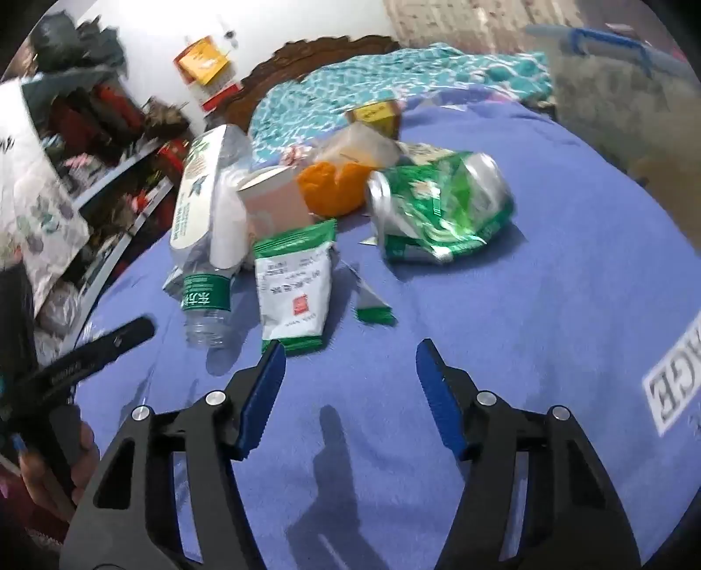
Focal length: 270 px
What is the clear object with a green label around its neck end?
A plastic bottle

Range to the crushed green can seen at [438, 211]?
roughly 16.7 centimeters

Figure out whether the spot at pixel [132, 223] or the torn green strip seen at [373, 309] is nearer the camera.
the torn green strip seen at [373, 309]

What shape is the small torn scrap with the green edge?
Roughly triangular

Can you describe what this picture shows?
A gripper with two blue-padded fingers is held over a bed with a blue-purple sheet, where a pile of litter including a bottle, a can and a small packet lies.

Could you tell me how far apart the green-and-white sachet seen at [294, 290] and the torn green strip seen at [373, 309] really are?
roughly 5.6 centimeters

